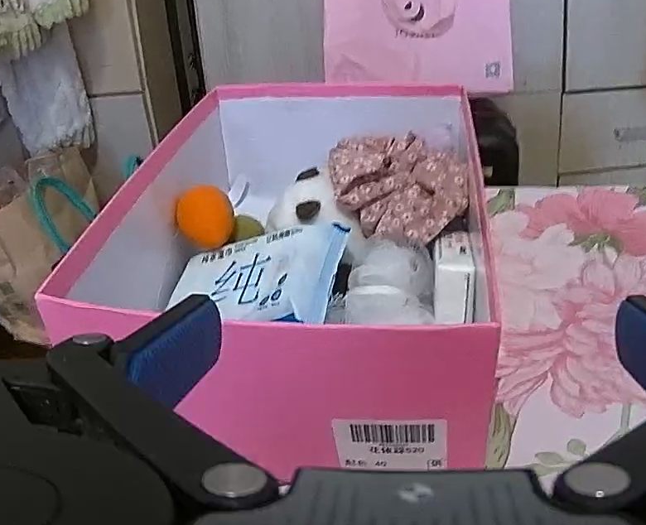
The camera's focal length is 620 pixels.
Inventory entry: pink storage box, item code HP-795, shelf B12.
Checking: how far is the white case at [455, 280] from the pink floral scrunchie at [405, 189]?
9 cm
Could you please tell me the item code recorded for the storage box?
The item code recorded for the storage box is HP-795.
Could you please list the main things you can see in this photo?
I can see a pink box holding an orange ball, a light blue and white packet, a black and white plush toy, a pink floral scrunchie, a translucent white item and a small white box, with a floral cloth and a brown paper bag nearby.
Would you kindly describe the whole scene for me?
An open pink box with a pale interior sits in the middle of the view, filled with an assortment of small items. A cloth with large pink flowers lies to its right, and a brown bag with teal handles stands to its left. Parts of a dark gripper with blue pads appear in the foreground.
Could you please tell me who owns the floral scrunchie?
I'm sorry, but the photo doesn't show who owns the scrunchie, so I can't tell.
